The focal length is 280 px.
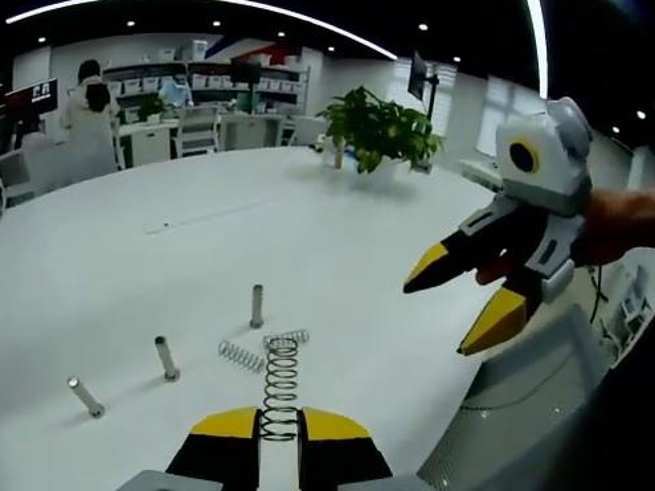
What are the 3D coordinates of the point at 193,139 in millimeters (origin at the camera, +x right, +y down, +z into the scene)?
(-1385, -1193, 2630)

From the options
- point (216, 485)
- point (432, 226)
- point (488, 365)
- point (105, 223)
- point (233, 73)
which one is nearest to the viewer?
point (216, 485)

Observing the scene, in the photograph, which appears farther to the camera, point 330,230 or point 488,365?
point 330,230

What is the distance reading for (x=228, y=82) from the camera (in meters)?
4.742

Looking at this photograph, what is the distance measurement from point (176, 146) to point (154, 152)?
0.261 metres

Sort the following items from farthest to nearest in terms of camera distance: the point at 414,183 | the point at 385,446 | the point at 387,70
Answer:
the point at 387,70
the point at 414,183
the point at 385,446

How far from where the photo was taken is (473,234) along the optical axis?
0.665ft

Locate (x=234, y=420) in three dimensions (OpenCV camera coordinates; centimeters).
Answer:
(-3.2, 6.3, 8.3)

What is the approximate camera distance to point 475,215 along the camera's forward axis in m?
0.224

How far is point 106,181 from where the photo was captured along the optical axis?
717mm

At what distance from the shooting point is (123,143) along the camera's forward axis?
2.158 meters

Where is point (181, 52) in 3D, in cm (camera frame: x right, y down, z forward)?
(-257.3, -391.9, 395.7)

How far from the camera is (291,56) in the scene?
219.66 inches

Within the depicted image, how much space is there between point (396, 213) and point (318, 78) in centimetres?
705.6

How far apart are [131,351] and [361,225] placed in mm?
523

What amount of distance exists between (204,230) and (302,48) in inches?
280.70

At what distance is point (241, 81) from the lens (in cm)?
352.1

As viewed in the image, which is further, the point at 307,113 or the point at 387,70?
the point at 307,113

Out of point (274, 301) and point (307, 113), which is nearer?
point (274, 301)

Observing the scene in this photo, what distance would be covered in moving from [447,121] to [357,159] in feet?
16.966

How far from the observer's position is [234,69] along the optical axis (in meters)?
3.381

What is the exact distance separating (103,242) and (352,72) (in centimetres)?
721.5

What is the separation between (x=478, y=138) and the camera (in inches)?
178.06
